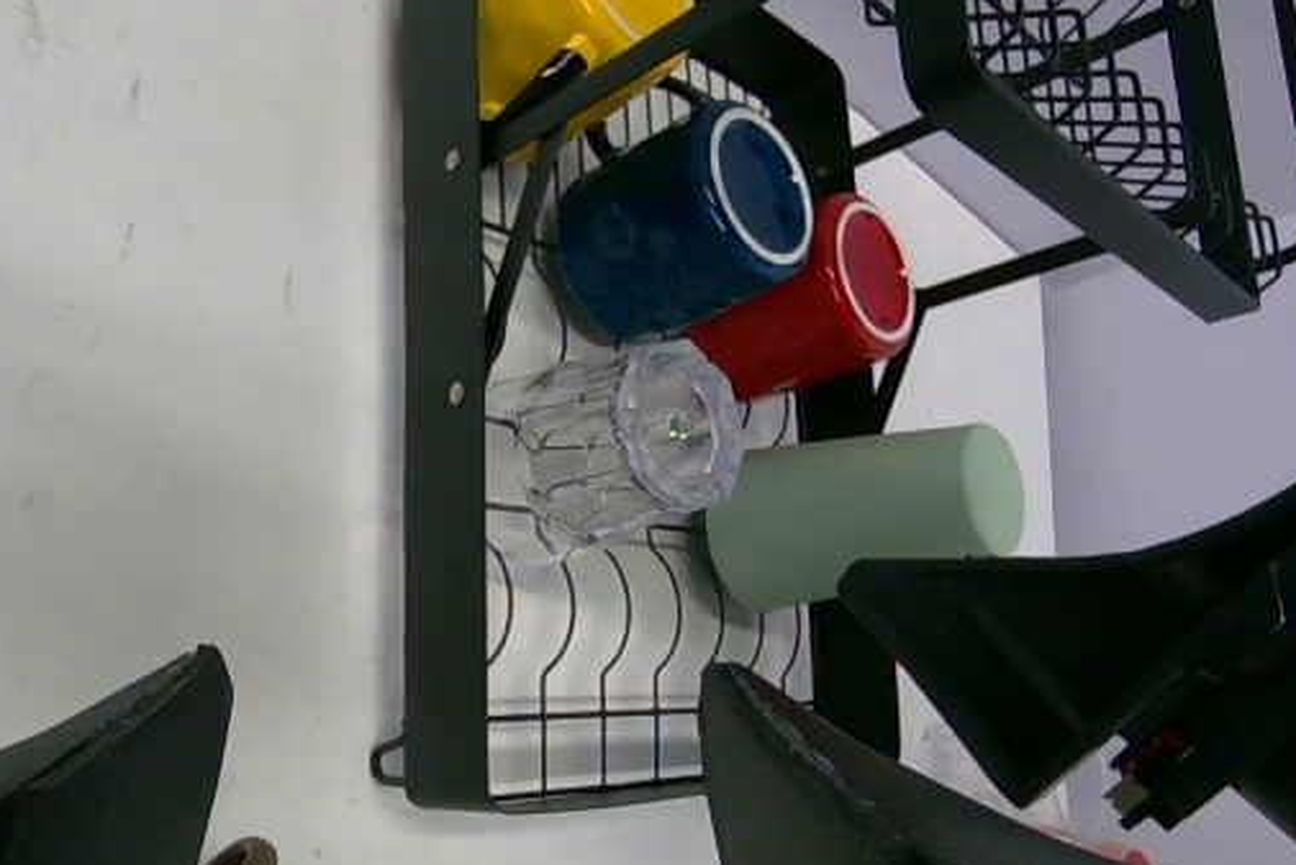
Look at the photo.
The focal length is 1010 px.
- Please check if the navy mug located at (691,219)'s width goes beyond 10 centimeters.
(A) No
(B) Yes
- (A) No
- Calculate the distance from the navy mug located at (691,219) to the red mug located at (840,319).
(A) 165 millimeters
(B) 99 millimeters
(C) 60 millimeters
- (B) 99 millimeters
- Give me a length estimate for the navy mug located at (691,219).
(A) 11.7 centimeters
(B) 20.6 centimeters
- (A) 11.7 centimeters
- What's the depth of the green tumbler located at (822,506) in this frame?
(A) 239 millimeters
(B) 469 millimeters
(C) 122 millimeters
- (B) 469 millimeters
